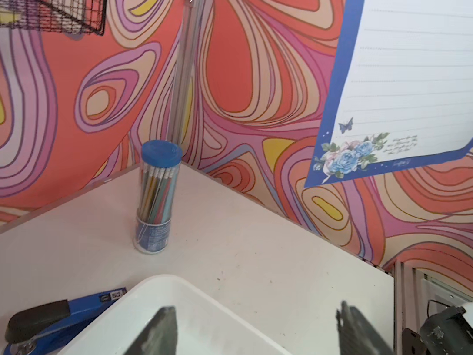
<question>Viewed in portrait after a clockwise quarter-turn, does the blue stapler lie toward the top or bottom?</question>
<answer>top</answer>
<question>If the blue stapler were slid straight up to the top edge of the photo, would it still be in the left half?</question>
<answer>yes</answer>
